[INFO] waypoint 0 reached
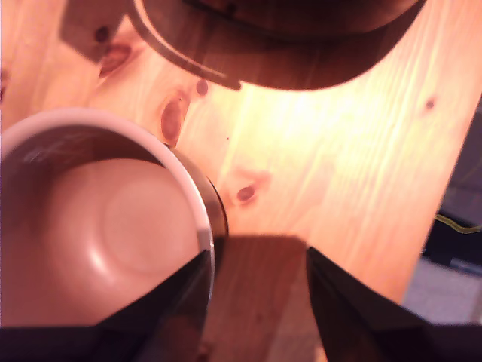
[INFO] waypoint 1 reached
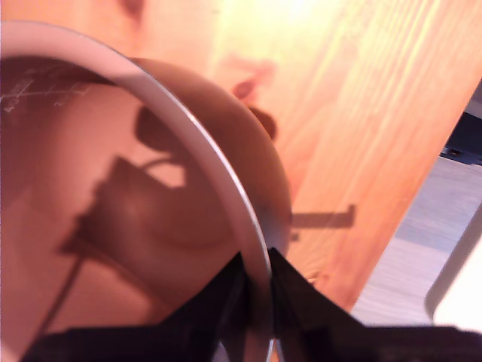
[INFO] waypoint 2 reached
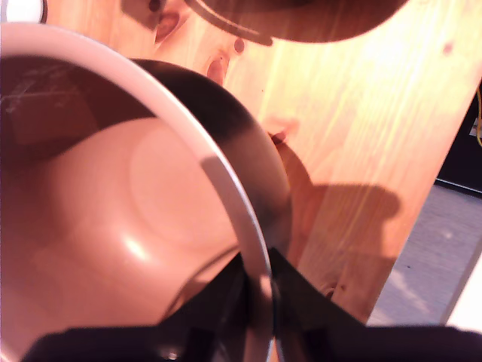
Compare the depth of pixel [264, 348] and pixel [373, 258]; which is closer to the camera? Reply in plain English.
Pixel [264, 348].
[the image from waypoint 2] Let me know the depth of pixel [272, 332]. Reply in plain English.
Looks like 113 mm.
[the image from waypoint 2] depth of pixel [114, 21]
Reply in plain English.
It's 387 mm away.
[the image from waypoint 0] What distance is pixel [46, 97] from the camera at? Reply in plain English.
Estimated at 285 mm.
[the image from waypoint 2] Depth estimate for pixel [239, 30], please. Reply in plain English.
Its depth is about 348 mm.
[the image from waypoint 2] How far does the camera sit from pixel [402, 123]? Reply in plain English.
It's 316 mm away.
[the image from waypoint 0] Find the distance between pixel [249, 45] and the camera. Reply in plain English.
Maybe 267 mm.
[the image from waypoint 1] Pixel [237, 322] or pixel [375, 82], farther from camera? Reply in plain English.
It would be pixel [375, 82].
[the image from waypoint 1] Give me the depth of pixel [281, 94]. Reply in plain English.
The depth is 240 mm.
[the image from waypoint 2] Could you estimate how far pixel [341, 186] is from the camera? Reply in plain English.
About 343 mm from the camera.
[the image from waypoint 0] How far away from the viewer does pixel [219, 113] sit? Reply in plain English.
About 276 mm from the camera.
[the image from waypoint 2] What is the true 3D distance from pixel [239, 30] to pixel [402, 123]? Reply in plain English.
Around 183 mm.
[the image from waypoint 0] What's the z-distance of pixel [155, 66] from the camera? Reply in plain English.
Around 276 mm.
